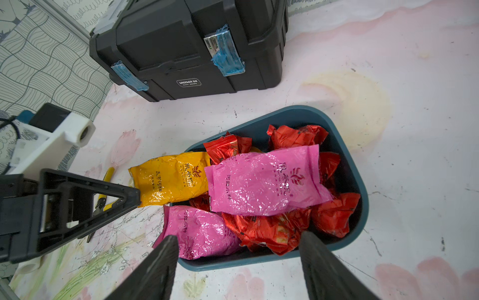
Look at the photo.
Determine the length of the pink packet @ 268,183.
The estimated length of the pink packet @ 268,183 is 0.124m.

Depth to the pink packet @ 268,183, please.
The pink packet @ 268,183 lies at roughly 0.173m from the camera.

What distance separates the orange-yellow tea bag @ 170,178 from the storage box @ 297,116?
Taking depth into account, the orange-yellow tea bag @ 170,178 and the storage box @ 297,116 are 0.198m apart.

